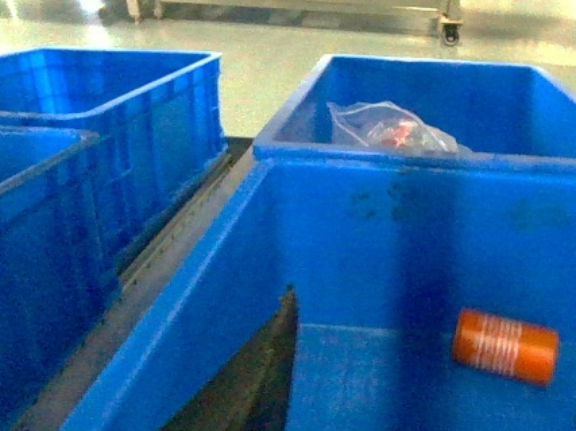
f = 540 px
how long the orange cap is? 7.6 centimeters.
Not the length, the width: how wide is the orange cap? 4.3 centimeters.
Estimate the camera's range to the orange cap. 41.0 centimeters.
